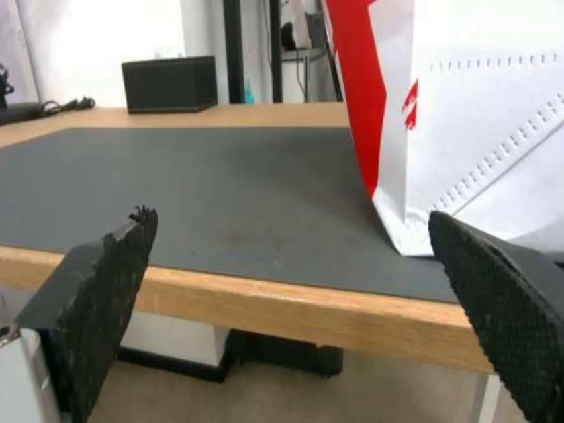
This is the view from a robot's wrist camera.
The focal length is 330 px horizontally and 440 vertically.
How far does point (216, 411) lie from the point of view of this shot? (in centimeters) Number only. 108.3
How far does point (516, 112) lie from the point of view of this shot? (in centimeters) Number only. 20.7
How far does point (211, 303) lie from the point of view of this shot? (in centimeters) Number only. 24.4
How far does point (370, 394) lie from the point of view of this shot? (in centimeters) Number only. 112.3
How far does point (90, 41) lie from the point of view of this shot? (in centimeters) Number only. 94.1
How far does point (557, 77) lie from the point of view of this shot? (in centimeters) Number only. 19.7
